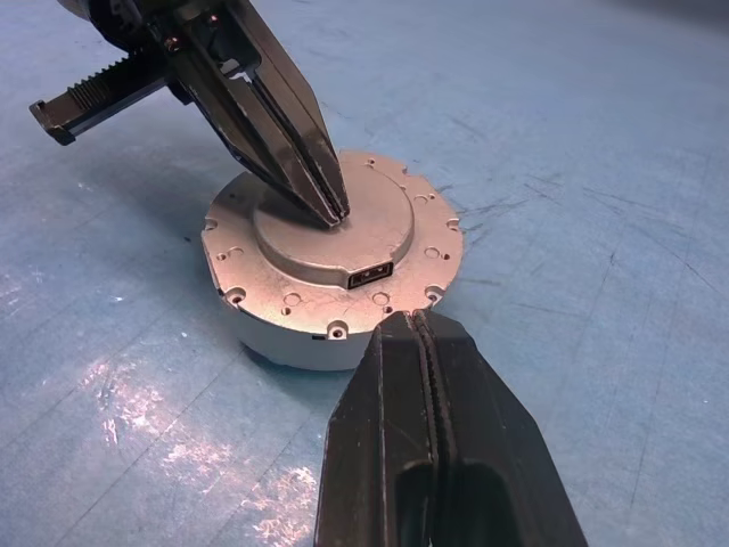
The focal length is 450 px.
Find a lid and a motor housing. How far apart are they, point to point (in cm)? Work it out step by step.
Lid: at (330, 235), depth ≈ 15.5 cm
Motor housing: at (285, 341), depth ≈ 14.5 cm
Gap in the image plane ≈ 3.8 cm
Depth gap = 15.5 - 14.5 = 1.0 cm
Straight-line distance = √(gap in the image plane² + depth gap²) = √(3.8² + 1.0²) = 3.9 cm
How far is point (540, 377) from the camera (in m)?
0.177
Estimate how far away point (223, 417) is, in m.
0.157
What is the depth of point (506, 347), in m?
0.184
